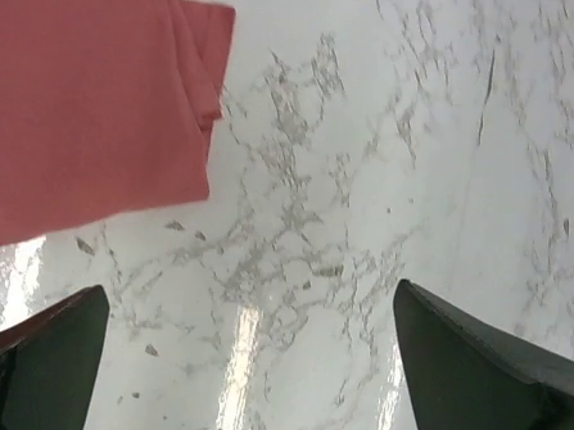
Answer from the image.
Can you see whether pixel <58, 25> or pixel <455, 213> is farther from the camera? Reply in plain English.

Pixel <455, 213> is further away.

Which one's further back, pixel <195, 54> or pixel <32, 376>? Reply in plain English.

Pixel <195, 54> is more distant.

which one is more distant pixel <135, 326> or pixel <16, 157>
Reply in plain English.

That would be pixel <135, 326>.

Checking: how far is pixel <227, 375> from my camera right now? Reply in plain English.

Estimated at 14.7 in.

